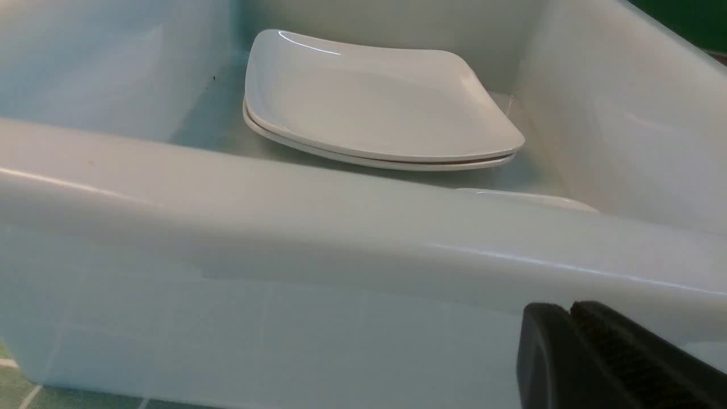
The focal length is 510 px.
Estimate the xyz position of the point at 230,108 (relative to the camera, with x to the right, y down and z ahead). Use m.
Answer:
(-0.126, -0.095, 0.477)

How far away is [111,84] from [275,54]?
0.681ft

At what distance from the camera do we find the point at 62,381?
0.755ft

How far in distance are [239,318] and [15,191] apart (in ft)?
0.24

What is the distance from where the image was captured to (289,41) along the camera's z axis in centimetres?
53.4

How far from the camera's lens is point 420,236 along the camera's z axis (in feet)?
0.45

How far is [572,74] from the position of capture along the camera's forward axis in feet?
1.55

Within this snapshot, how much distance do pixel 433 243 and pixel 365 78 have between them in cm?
40.4

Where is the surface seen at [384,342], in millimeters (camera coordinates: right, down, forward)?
(6, 44, 173)

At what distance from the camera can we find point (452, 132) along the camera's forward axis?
0.45 metres

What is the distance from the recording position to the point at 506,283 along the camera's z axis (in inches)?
5.54

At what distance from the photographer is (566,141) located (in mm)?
466

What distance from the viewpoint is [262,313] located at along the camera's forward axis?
16.7cm

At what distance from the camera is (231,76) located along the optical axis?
20.90 inches

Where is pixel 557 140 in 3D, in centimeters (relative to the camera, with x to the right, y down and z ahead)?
(17.9, -6.6, 48.3)

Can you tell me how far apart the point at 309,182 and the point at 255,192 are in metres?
0.01

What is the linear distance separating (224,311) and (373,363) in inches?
2.23

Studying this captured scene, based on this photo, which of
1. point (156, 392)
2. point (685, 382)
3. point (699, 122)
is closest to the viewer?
point (685, 382)

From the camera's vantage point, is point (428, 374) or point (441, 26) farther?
point (441, 26)

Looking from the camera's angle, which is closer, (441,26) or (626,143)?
(626,143)

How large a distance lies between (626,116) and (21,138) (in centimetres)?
38.0

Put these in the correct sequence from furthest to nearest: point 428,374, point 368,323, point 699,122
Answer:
point 699,122 > point 428,374 > point 368,323

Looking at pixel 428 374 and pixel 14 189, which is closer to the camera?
pixel 14 189
